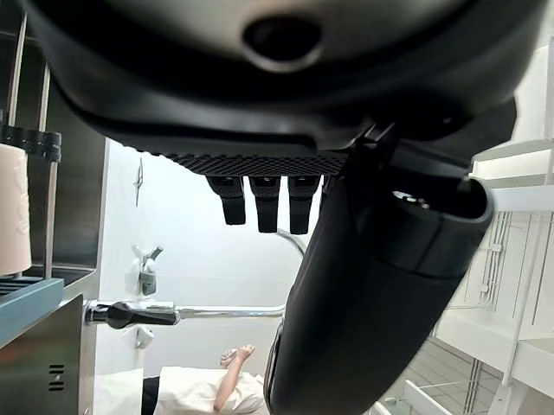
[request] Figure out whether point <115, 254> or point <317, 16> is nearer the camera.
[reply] point <317, 16>
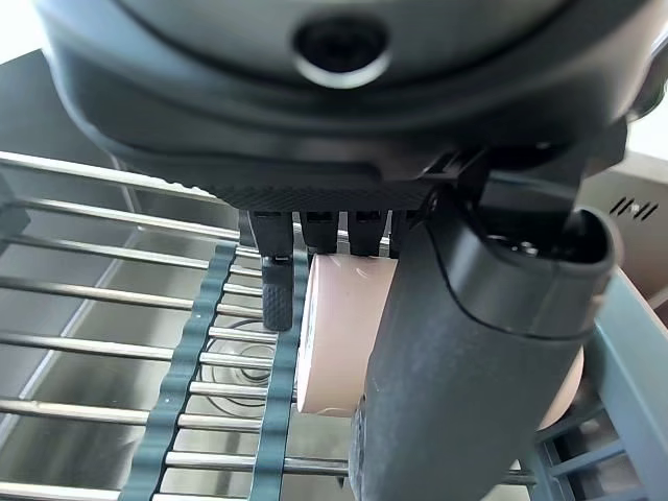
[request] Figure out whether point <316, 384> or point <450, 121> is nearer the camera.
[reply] point <450, 121>
